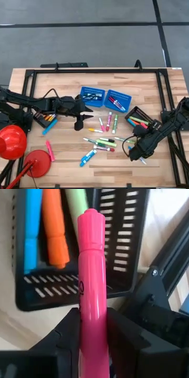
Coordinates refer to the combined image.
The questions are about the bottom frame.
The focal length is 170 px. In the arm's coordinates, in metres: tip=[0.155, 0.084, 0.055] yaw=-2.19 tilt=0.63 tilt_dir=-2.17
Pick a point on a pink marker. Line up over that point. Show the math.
Pink marker: at (91, 257)
Where the gripper would land: (72, 301)
Error right in the image ≈ -0.002 m
Error up in the image ≈ 0.037 m
Image right, in the arm's axes = (cos(yaw), sin(yaw)) = (cos(-2.19), sin(-2.19)) = (-0.580, -0.814)
Image up, in the arm's axes = (-sin(yaw), cos(yaw)) = (0.814, -0.580)
Move = error right × image right + error up × image up = -0.002 × (-0.580, -0.814) + 0.037 × (0.814, -0.580) = (0.031, -0.020) m
Goal = tip + move = (0.155, 0.084) + (0.031, -0.020) = (0.186, 0.064) m
Distance to move = √(0.031² + (-0.020)²) = 0.037 m
Already lined up (within 0.02 m)? 0.037 ≥ 0.02, so no
